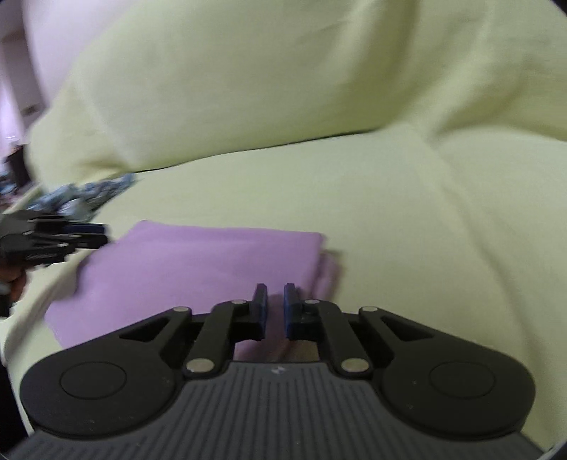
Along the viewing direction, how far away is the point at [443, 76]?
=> 27.3 cm
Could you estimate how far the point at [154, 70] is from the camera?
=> 40.0 cm
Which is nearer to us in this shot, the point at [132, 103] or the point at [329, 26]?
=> the point at [329, 26]
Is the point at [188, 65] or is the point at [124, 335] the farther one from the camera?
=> the point at [188, 65]
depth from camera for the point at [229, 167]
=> 41.7 cm
